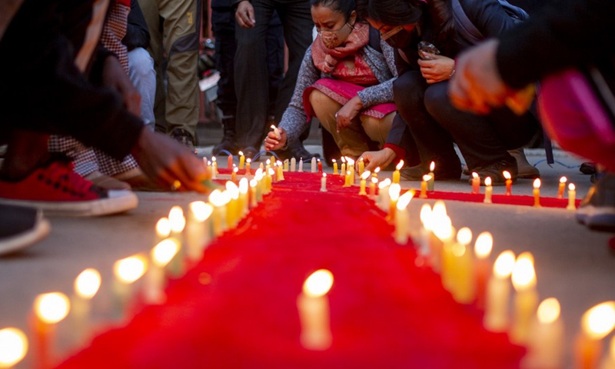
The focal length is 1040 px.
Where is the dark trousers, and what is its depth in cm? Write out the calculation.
Position in the image: (457, 124)
Edges: (396, 101), (520, 146)
Span in pixels = √((520 - 396)² + (146 - 101)²) = 132 px
Actual span ≈ 51.8 cm
Distance = focal length · actual span / span in pixels = 1040 · 51.8 / 132 = 408.1 cm
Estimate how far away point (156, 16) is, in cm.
521.0
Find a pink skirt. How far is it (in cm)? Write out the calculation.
Position in the image: (344, 97)
Edges: (305, 89), (397, 108)
Span in pixels = √((397 - 305)² + (108 - 89)²) = 94 px
Actual span ≈ 42.4 cm
Distance = focal length · actual span / span in pixels = 1040 · 42.4 / 94 = 469.1 cm
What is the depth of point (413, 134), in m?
4.222
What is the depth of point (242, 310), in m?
2.315
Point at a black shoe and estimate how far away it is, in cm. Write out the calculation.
Position in the image: (438, 172)
Edges: (400, 174), (460, 167)
Span in pixels = √((460 - 400)² + (174 - 167)²) = 60 px
Actual span ≈ 25.0 cm
Distance = focal length · actual span / span in pixels = 1040 · 25.0 / 60 = 433.3 cm
